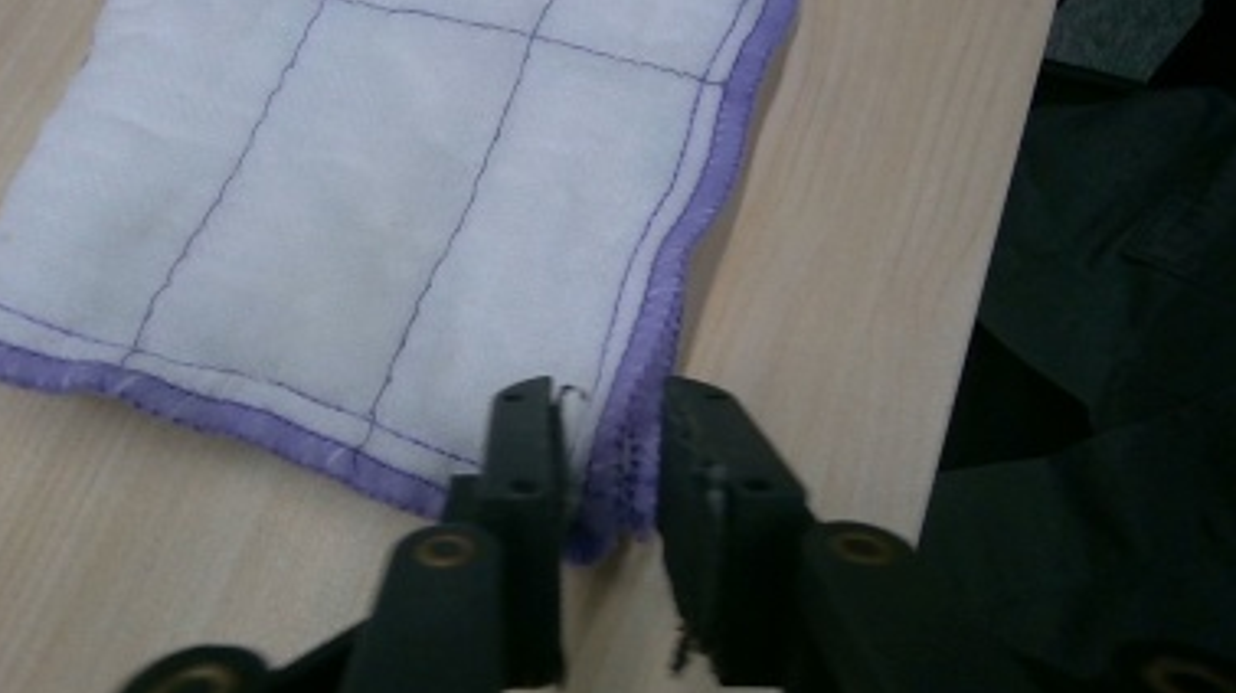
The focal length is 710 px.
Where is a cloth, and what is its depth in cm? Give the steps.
Location: (367, 197)
Edges: (66, 101), (683, 275)
Apparent size = √((683 - 66)² + (275 - 101)²) = 641 px
Actual size ≈ 12.8 cm
Distance from the camera = focal length · actual size / apparent size = 710 · 12.8 / 641 = 14.2 cm
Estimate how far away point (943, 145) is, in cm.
13.7
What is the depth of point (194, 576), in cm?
12.4
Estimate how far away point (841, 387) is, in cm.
12.7
